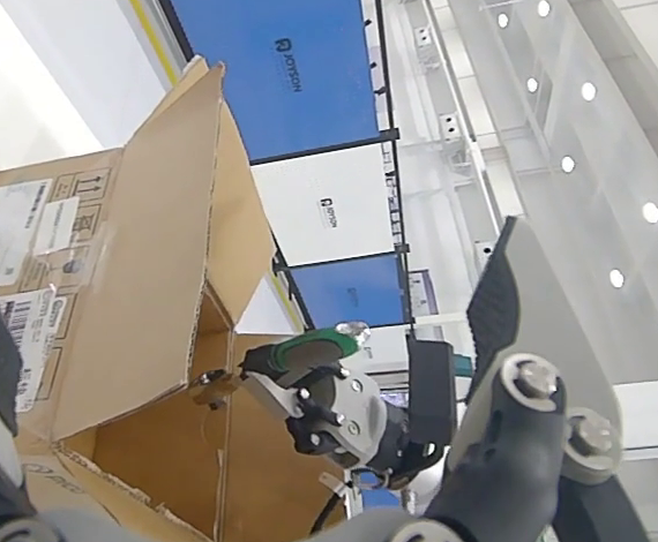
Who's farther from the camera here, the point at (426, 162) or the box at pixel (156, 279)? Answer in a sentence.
The farther one is the point at (426, 162).
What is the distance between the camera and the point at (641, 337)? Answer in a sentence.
The point at (641, 337) sits about 21.7 ft away.
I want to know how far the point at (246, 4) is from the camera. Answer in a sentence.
It's 8.5 ft away.
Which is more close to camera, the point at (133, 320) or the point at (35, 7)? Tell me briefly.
The point at (133, 320).
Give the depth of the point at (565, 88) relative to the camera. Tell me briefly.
Looks like 21.9 ft.
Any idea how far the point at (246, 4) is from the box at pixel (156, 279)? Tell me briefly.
Around 8.8 ft, point to point.
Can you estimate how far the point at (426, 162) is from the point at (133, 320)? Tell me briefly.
roughly 23.6 ft
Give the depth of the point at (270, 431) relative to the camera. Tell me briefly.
2.0 ft or so.
